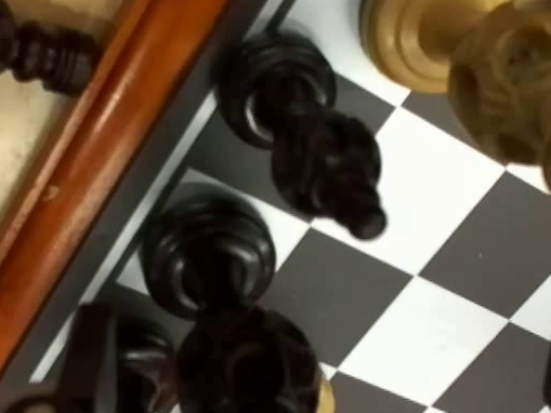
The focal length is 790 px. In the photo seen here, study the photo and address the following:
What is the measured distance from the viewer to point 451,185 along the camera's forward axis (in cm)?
22.7

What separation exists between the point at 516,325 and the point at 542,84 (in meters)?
0.137

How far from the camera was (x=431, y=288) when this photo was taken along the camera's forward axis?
0.244 metres

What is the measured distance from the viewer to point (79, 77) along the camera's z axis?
19.1 centimetres

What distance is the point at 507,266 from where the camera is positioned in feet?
0.808

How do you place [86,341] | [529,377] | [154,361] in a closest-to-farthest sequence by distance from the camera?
1. [86,341]
2. [154,361]
3. [529,377]

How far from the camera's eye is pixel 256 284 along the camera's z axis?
211 millimetres

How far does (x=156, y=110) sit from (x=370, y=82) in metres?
0.054

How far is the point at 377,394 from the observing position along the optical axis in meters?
0.262

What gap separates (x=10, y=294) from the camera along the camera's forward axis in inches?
8.44

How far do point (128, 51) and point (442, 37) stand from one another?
7.3cm

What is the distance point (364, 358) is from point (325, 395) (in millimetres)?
17

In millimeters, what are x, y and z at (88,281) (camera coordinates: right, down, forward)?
(-52, 21, 214)

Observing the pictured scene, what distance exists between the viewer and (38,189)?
206 millimetres

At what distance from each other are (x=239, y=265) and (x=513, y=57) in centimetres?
8.8

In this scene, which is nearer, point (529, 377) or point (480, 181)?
point (480, 181)

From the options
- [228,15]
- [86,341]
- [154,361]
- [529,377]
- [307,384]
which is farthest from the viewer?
[529,377]

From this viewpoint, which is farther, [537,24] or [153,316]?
[153,316]

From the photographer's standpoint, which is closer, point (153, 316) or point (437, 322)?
point (153, 316)

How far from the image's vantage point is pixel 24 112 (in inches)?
8.19

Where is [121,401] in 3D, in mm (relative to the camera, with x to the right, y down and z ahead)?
(-42, 54, 213)

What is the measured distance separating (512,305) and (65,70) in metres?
0.154

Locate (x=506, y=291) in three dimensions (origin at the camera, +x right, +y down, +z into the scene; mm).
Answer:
(70, 26, 251)
